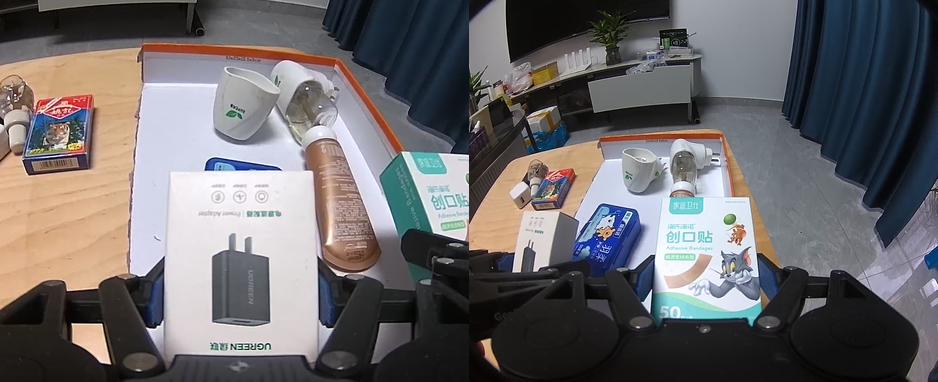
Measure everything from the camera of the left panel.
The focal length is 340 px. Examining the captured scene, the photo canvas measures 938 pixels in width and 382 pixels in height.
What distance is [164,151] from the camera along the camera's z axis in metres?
0.287

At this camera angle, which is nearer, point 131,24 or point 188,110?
point 188,110

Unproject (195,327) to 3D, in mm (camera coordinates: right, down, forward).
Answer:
(-14, 49, 114)

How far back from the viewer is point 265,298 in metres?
0.116

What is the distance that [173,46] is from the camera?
325mm

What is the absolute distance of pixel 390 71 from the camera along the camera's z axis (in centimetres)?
131.6

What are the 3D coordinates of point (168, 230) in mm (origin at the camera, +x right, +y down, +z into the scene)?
(-25, 15, 125)

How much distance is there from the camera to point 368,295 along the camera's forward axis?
0.291 feet

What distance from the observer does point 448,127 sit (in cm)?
106.0

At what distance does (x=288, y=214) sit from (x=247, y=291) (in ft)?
0.104

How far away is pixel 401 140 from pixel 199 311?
1.110 meters

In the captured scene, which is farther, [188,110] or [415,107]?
[415,107]

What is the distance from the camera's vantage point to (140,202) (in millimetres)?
249

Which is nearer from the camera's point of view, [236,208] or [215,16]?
[236,208]

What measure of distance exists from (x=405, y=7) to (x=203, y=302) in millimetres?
1448

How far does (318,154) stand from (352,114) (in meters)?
0.104

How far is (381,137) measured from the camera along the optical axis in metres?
0.296

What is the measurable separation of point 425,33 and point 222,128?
113.8 centimetres

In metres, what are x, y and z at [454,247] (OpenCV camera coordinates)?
(0.090, 0.024, 0.117)

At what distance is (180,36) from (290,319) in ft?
4.429

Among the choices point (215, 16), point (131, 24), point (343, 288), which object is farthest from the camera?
point (215, 16)

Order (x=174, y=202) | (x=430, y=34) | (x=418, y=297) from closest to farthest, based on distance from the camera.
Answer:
(x=418, y=297) → (x=174, y=202) → (x=430, y=34)

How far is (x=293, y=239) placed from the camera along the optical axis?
122 millimetres
